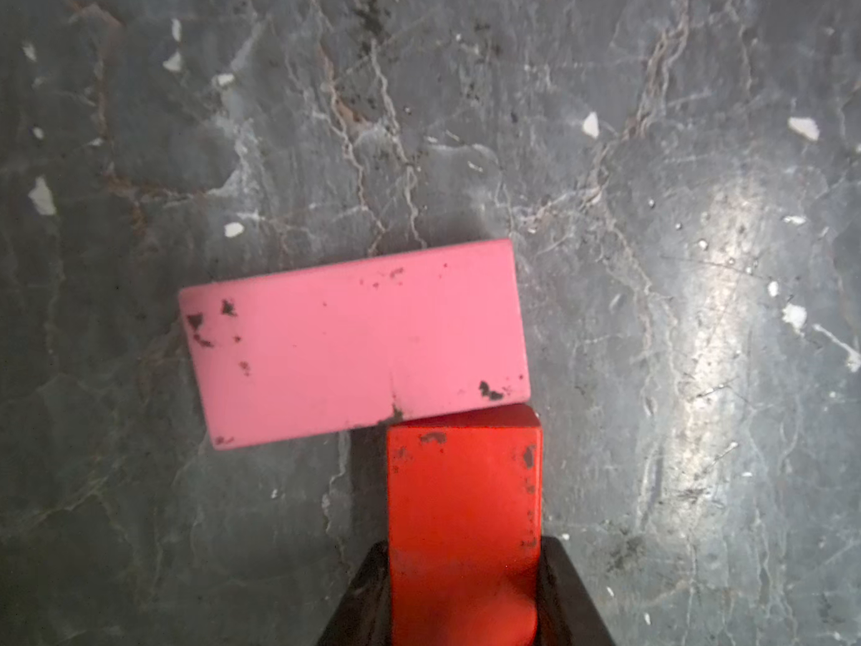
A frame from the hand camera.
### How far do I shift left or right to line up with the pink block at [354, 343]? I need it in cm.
2.0 cm left

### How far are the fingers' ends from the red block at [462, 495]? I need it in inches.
1.3 in

